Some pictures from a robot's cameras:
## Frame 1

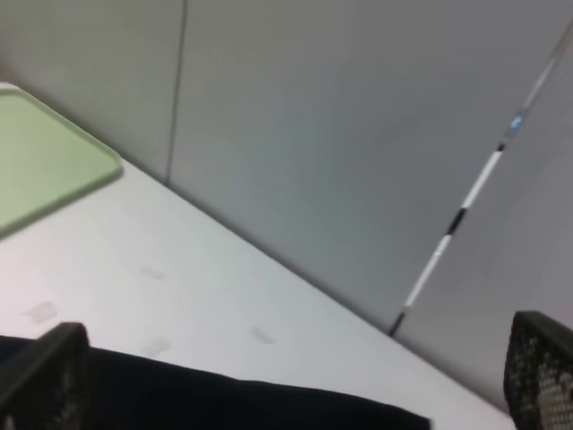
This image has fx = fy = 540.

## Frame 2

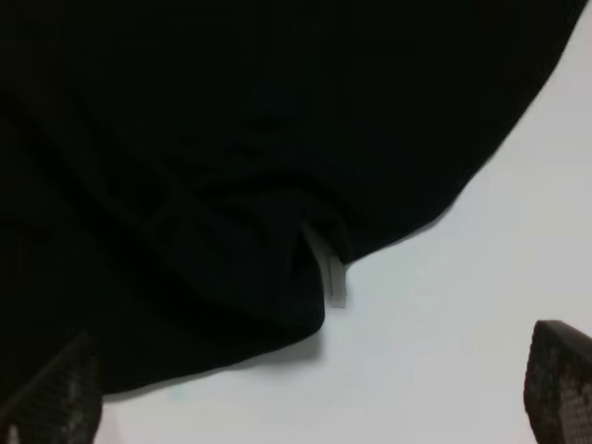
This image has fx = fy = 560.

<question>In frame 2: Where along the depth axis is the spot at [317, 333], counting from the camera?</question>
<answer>From the lens, the spot at [317, 333] is about 30.8 cm away.</answer>
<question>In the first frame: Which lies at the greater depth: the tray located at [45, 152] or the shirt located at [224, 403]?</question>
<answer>Of the tray located at [45, 152] and the shirt located at [224, 403], the more remote from the camera is the tray.</answer>
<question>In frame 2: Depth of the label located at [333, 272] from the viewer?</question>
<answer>Looking through the camera, the label located at [333, 272] is about 31.7 cm away.</answer>
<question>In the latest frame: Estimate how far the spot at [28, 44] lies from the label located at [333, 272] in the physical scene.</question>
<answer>In the real scene, the label located at [333, 272] and the spot at [28, 44] are separated by 19.9 cm, point to point.</answer>
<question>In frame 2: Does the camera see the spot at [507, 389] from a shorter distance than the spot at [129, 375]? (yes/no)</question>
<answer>no</answer>
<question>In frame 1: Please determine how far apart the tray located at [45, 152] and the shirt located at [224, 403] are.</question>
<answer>The Euclidean distance from the tray located at [45, 152] to the shirt located at [224, 403] measures 46.8 cm.</answer>
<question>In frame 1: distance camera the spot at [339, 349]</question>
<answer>The spot at [339, 349] sits 66.7 cm from the camera.</answer>
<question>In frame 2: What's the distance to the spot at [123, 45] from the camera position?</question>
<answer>Along the camera's viewing axis, the spot at [123, 45] is 30.6 cm out.</answer>
